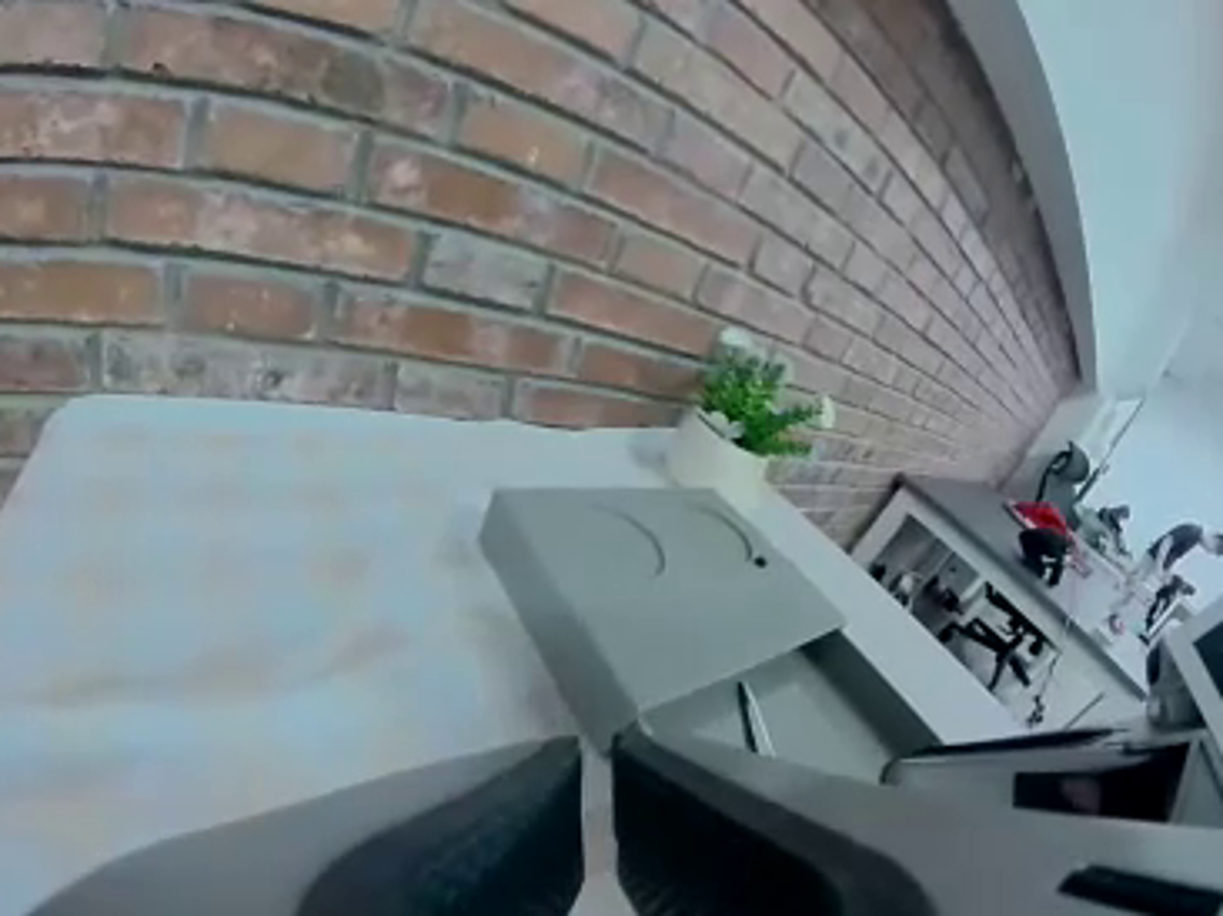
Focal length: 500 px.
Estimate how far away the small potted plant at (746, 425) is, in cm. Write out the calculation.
True size ≈ 12.7 cm
Opposite edges: (700, 403), (802, 452)
Size in the image = √((802 − 700)² + (452 − 403)²) = 113 px
Distance = focal length × true size ÷ size in the image = 500 × 12.7 ÷ 113 = 56.2 cm
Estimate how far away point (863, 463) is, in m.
1.070
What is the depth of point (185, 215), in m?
0.269
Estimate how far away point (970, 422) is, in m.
1.342
